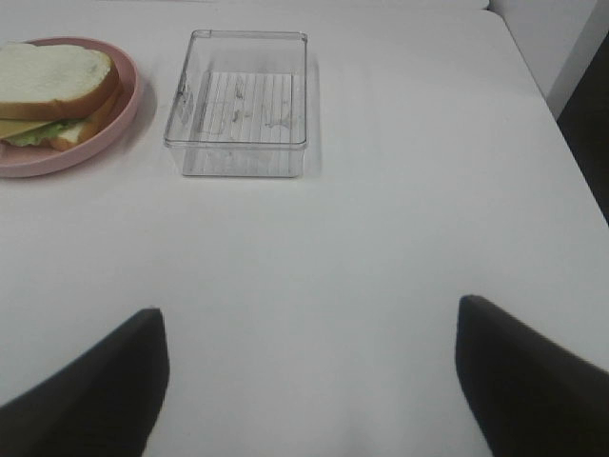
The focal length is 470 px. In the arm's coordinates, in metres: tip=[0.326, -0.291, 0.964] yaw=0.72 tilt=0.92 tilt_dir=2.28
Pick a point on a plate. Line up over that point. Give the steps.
Plate: at (32, 161)
Where the gripper would land: (289, 443)
Gap right in the picture ~ -0.236 m
Gap up in the picture ~ 0.233 m
Picture right, in the arm's axes = (cos(yaw), sin(yaw)) = (cos(0.72), sin(0.72)) = (0.752, 0.659)
Picture up, in the arm's axes = (-sin(yaw), cos(yaw)) = (-0.659, 0.752)
Move = gap right * picture right + gap up * picture up = -0.236 * (0.752, 0.659) + 0.233 * (-0.659, 0.752) = (-0.331, 0.020) m
Goal = tip + move = (0.326, -0.291) + (-0.331, 0.020) = (-0.005, -0.271) m
Distance to move = sqrt((-0.331)**2 + 0.020**2) = 0.332 m
Lined up to begin with (within 0.02 m)? 0.332 >= 0.02, so no
